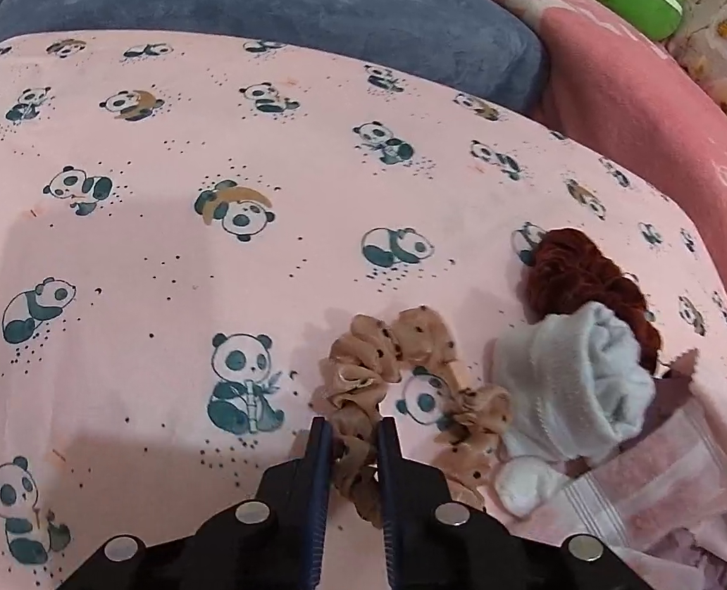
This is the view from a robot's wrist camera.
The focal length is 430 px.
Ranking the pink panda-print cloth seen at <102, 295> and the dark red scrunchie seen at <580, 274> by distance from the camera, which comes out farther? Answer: dark red scrunchie
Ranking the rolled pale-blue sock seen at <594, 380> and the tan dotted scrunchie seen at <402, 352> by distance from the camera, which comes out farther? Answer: tan dotted scrunchie
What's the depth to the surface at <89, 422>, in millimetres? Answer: 112
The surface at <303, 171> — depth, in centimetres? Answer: 19.4
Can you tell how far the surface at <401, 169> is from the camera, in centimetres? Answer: 21.3
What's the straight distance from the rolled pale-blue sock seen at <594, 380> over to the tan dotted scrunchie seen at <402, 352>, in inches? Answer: 2.5
